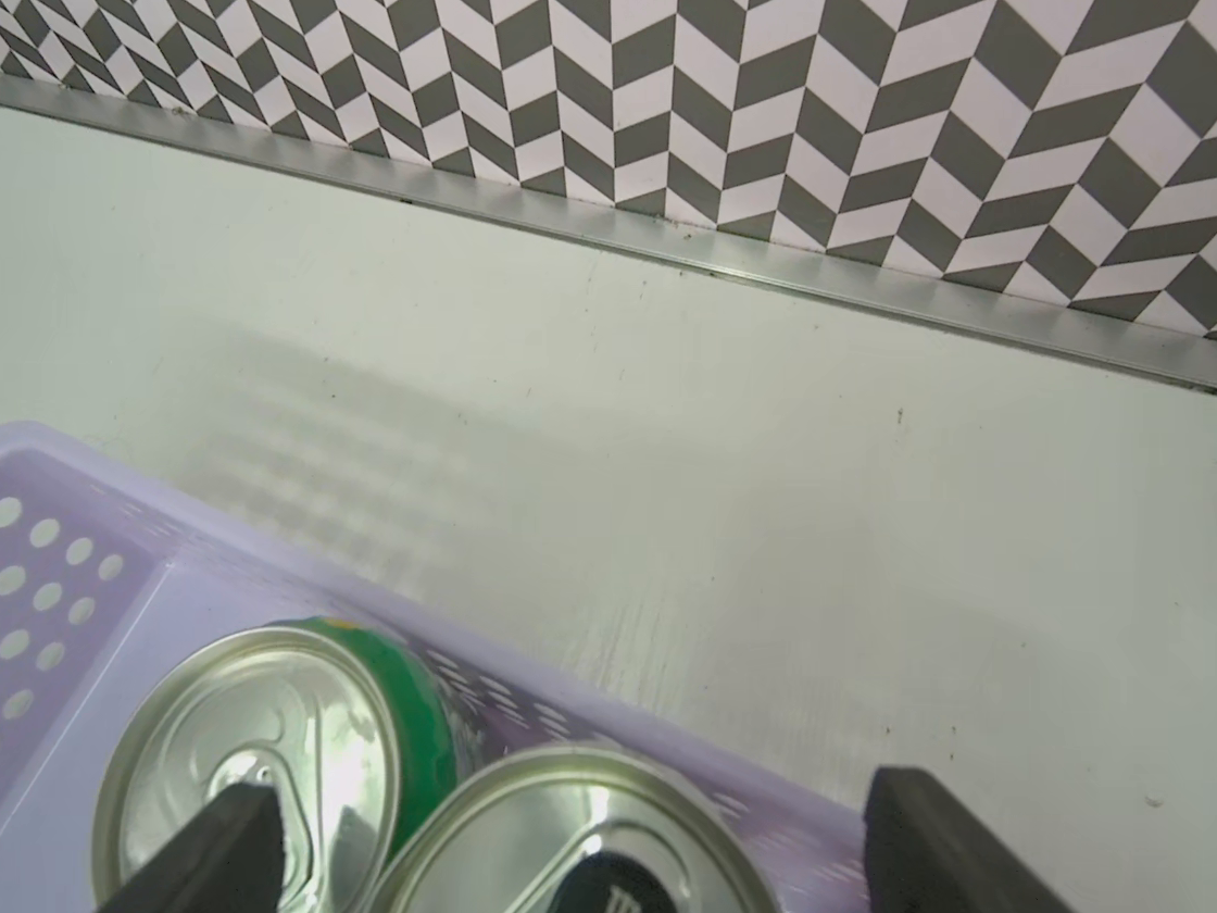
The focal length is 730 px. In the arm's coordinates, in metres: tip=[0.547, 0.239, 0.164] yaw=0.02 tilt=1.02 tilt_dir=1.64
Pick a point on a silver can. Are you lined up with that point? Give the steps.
Silver can: pixel (568, 888)
Going straight down, the gripper lands at: (562, 805)
Offset right in the picture: about 0.001 m
Offset up in the picture: about -0.008 m
Picture right, in the arm's axes = (cos(yaw), sin(yaw)) = (cos(0.02), sin(0.02)) = (1.000, 0.020)
Picture up, in the arm's axes = (-sin(yaw), cos(yaw)) = (-0.020, 1.000)
Move = offset right * picture right + offset up * picture up = 0.001 * (1.000, 0.020) + (-0.008) * (-0.020, 1.000) = (0.001, -0.008) m
Target = tip + move = (0.547, 0.239) + (0.001, -0.008) = (0.548, 0.231) m
Distance to move = sqrt(0.001^2 + (-0.008)^2) = 0.008 m
Lined up (within 0.02 m)? 0.008 < 0.02, so yes
